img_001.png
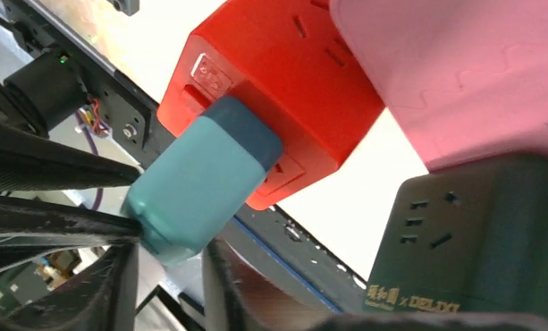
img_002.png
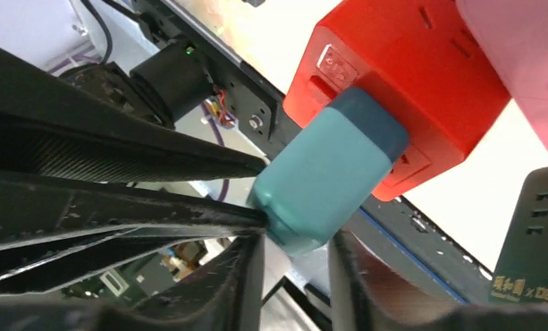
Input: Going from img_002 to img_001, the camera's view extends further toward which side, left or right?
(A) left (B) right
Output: B
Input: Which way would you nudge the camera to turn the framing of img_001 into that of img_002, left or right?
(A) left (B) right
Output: A
